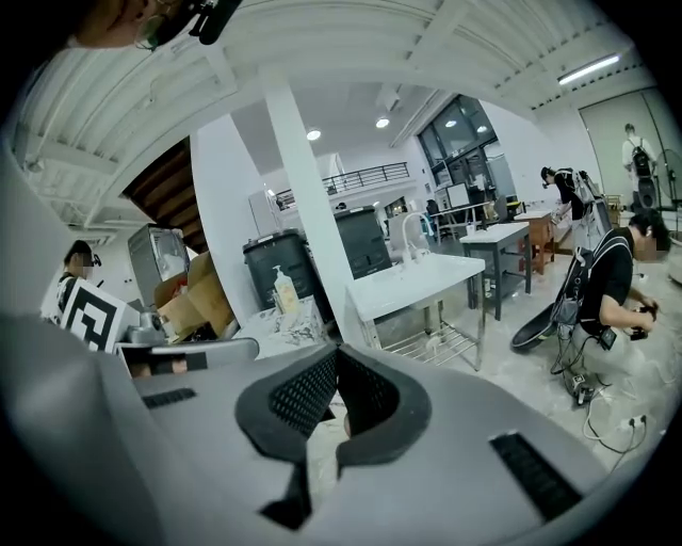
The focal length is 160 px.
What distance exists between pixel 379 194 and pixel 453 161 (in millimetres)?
3247

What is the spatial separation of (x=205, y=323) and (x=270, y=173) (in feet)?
20.244

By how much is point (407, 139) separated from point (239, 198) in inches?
301.52

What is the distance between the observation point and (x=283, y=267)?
4.366ft

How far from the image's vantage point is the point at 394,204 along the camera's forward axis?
6.832 metres

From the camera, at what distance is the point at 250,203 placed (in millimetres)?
2167

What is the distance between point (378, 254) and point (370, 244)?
12.8 centimetres

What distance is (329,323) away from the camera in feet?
4.710

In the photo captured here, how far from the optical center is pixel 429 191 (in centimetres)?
606.2

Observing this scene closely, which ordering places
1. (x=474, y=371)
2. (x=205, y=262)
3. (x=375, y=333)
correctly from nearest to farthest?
1. (x=375, y=333)
2. (x=474, y=371)
3. (x=205, y=262)

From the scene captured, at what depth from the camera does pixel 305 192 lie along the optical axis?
98.6 cm

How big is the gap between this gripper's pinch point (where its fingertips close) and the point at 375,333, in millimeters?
629

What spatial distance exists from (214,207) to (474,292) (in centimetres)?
270.6

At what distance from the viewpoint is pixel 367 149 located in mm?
6156

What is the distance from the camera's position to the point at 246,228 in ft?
6.051

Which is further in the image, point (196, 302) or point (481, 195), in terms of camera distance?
point (481, 195)

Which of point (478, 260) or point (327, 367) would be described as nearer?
point (327, 367)

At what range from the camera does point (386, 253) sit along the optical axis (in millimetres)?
1524

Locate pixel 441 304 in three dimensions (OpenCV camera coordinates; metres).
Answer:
(0.806, 0.298, 1.151)

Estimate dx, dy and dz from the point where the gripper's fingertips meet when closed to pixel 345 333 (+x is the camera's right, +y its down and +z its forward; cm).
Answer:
(3.9, 43.9, 104.0)

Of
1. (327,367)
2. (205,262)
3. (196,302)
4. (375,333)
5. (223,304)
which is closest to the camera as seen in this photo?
(327,367)

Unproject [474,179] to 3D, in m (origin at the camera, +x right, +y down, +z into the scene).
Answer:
(4.530, -2.985, 4.106)

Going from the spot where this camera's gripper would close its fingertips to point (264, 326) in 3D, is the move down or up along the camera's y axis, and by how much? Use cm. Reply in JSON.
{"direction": "down", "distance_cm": 31.7}

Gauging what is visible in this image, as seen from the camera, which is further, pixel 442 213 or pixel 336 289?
pixel 442 213

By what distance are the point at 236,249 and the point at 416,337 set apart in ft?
6.047

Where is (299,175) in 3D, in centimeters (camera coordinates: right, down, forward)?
(-27.6, -61.3, 96.4)

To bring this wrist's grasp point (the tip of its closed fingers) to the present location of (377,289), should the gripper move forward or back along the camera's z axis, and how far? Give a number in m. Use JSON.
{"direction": "forward", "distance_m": 0.752}
